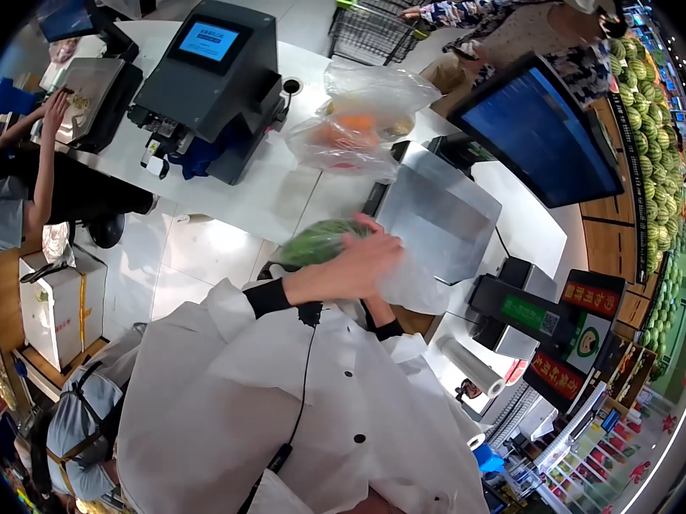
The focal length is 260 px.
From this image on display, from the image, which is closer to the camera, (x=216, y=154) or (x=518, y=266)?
(x=216, y=154)

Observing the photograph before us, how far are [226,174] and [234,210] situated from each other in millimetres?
110

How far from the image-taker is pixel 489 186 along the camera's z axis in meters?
0.85

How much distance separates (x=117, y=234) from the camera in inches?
47.68

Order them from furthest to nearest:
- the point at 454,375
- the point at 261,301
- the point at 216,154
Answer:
the point at 454,375 → the point at 216,154 → the point at 261,301

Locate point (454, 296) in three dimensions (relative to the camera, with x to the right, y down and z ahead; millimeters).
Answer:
(402, 140, 882)

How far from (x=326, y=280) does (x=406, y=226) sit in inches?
13.23

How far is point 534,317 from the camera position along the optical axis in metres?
0.60

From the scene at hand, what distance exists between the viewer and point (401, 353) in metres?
0.44

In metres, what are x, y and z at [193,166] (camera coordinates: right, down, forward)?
(-0.394, -0.243, 0.587)

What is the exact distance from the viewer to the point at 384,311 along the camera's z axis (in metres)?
0.48

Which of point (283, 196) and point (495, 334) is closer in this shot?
point (283, 196)

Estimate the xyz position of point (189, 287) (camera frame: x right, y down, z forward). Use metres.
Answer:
(-0.909, 0.175, 1.367)

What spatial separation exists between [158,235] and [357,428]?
1599 millimetres

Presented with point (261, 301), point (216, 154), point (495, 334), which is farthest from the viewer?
point (495, 334)

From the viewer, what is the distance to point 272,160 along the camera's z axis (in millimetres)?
696

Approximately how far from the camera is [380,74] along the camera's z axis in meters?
0.46

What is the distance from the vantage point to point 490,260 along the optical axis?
897 mm

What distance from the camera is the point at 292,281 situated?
1.277ft

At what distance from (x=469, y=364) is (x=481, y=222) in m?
0.49

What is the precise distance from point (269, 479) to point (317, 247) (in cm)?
40.0

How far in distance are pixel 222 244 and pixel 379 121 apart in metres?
1.12
